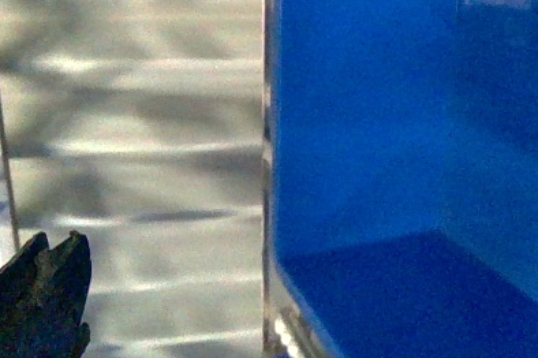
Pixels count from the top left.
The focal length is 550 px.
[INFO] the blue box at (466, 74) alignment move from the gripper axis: 15.1 cm right; 12.9 cm down
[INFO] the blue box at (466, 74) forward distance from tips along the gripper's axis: 37.6 cm
